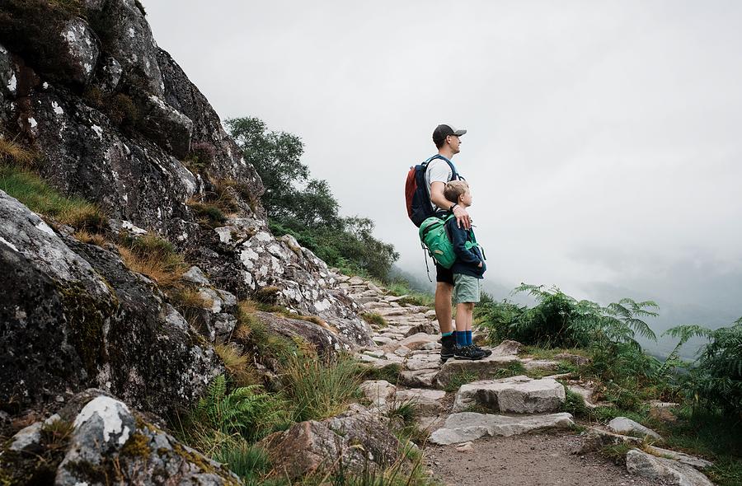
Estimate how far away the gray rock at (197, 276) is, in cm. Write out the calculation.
Edge pixels: (181, 275), (210, 285)
True size ≈ 35.7 cm
Size in pixels = √((210 − 181)² + (285 − 275)²) = 31 px
Focal length ≈ 470 px
Distance = focal length × true size / size in pixels = 470 × 35.7 / 31 = 541.3 cm
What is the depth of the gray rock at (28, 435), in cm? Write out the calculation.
Edge pixels: (9, 445), (42, 429)
True size ≈ 14.7 cm
Size in pixels = √((42 − 9)² + (445 − 429)²) = 37 px
Distance = focal length × true size / size in pixels = 470 × 14.7 / 37 = 186.7 cm
